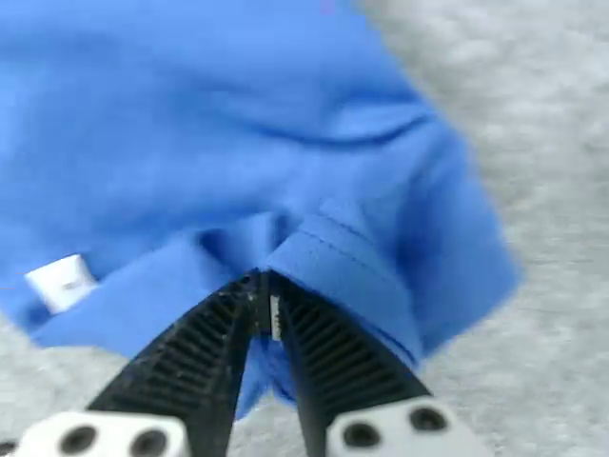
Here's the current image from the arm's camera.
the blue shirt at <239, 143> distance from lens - 14 centimetres
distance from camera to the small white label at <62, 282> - 15 centimetres
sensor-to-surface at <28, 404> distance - 23 centimetres
